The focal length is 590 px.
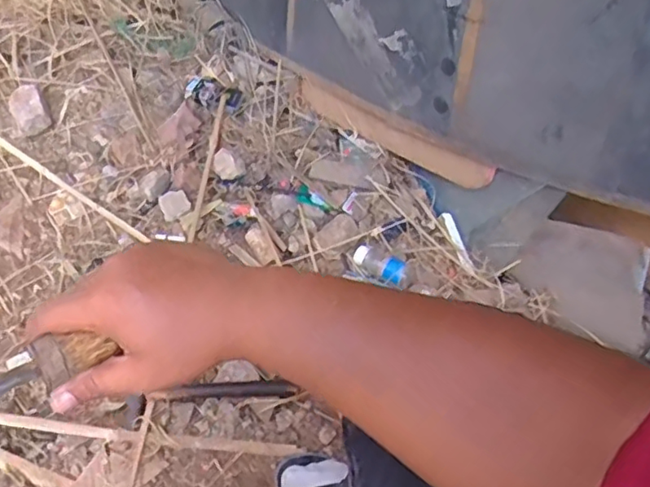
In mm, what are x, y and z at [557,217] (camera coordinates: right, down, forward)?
(360, -40, 925)

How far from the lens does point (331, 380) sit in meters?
0.34

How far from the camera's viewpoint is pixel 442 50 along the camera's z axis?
0.89 m

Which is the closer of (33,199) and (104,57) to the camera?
(33,199)

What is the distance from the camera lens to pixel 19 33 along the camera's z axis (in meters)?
1.25

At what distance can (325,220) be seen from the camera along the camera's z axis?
1036 mm

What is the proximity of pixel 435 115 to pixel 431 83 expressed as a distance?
52mm

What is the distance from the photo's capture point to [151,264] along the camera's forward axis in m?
0.36

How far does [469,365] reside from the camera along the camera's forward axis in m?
0.31

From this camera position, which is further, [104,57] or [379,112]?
[104,57]

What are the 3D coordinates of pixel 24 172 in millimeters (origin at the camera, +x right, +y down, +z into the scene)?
(-556, -132, 1085)

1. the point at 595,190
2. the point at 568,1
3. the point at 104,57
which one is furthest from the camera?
the point at 104,57

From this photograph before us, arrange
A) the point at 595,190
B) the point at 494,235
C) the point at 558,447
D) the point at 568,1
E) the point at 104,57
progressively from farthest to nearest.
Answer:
1. the point at 104,57
2. the point at 494,235
3. the point at 595,190
4. the point at 568,1
5. the point at 558,447

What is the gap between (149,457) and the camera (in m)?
0.78

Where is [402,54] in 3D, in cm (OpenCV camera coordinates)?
(12.5, -30.3, 94.7)

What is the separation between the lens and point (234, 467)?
30.75 inches

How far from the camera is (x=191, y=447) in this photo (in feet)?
2.60

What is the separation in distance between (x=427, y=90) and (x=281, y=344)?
2.257 feet

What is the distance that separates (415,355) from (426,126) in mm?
711

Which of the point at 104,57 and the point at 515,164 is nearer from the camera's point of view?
the point at 515,164

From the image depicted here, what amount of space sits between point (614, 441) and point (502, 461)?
5.5 centimetres

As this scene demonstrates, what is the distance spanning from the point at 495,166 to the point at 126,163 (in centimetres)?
65.9

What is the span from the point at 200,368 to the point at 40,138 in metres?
0.97
